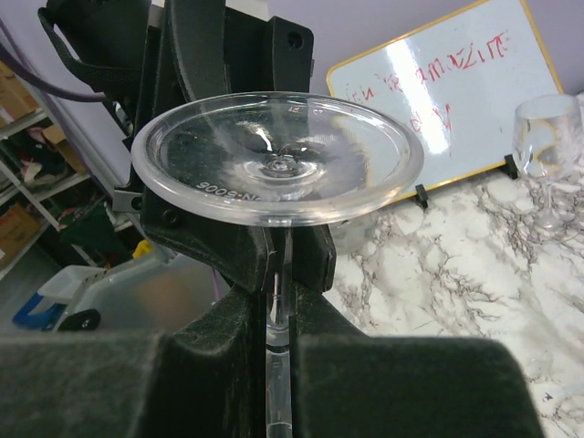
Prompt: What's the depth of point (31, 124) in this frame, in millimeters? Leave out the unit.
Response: 1977

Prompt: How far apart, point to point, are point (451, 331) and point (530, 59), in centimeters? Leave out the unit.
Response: 47.5

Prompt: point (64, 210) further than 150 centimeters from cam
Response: Yes

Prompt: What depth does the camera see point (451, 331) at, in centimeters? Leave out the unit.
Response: 42.4

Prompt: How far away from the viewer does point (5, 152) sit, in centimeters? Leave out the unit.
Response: 212.2

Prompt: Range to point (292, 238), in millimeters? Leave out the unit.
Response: 113

